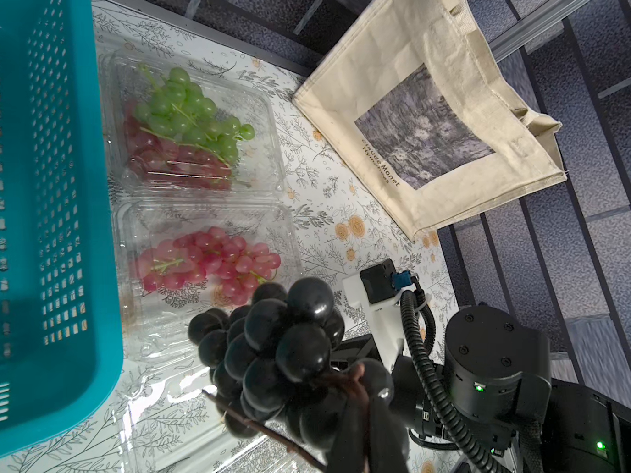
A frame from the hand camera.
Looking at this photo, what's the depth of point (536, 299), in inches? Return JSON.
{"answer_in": 24.1}
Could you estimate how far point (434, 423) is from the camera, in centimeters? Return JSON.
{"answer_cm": 7.7}
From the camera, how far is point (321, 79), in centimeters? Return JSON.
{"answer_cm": 49.8}
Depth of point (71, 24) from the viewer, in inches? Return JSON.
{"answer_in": 10.2}
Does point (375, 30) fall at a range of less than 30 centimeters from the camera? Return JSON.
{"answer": false}
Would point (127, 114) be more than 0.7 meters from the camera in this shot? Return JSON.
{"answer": false}
